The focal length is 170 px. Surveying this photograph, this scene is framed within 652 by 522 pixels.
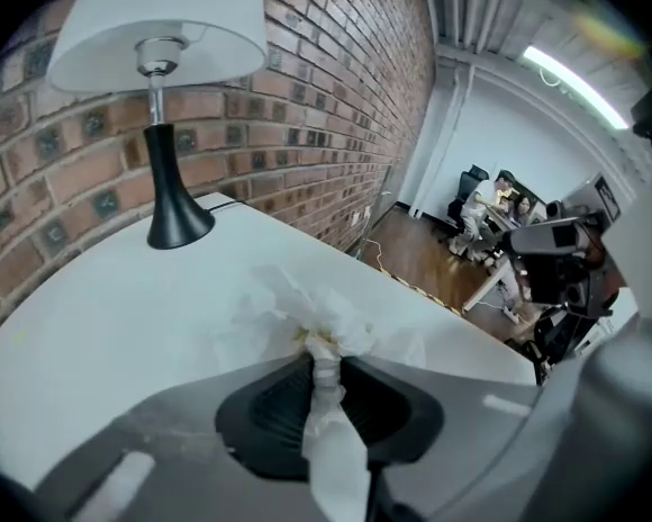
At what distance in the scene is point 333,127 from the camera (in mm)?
528

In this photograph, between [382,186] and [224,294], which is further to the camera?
[382,186]

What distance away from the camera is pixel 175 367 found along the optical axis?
81 millimetres

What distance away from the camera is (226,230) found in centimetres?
20.9

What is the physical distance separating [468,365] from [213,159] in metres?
0.491

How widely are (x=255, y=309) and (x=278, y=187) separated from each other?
1.405ft

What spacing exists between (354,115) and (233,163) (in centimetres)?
58.2

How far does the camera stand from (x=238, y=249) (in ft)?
0.605

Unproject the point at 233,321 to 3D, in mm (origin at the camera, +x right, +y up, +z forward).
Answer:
(-73, -47, 119)

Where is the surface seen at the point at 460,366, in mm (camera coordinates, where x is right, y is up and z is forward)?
(125, -95, 118)

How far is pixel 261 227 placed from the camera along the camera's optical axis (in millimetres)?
227

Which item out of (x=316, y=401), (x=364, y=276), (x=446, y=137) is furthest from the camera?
(x=446, y=137)

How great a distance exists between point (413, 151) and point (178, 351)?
3044mm

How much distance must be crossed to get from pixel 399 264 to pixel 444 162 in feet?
6.266

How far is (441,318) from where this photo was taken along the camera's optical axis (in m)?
0.159

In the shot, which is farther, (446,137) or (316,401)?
(446,137)

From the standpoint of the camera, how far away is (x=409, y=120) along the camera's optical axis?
1.342m

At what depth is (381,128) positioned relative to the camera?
88.3cm

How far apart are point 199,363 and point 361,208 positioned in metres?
1.284

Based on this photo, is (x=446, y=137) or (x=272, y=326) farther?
(x=446, y=137)

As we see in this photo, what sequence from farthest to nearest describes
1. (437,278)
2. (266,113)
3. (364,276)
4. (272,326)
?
(437,278) > (266,113) > (364,276) > (272,326)

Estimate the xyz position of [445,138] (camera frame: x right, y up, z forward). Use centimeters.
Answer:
(171.4, 176.3, 188.0)

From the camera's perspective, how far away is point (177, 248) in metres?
0.166
